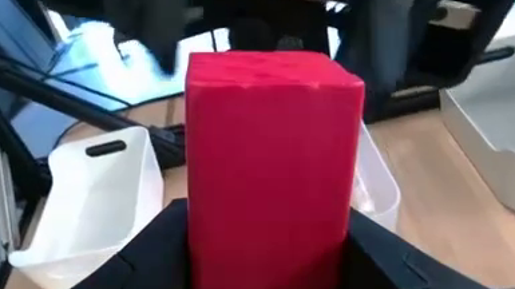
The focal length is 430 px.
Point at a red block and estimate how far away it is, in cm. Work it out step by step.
Pixel: (269, 186)
Edges: (187, 207), (349, 204)
Size in pixels = √((349 − 187)² + (207 − 204)²) = 162 px
True size ≈ 3.0 cm
Distance from the camera = focal length × true size ÷ size in pixels = 430 × 3.0 ÷ 162 = 8.0 cm
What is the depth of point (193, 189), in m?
0.08
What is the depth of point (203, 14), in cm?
16.2
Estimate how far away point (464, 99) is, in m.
0.53
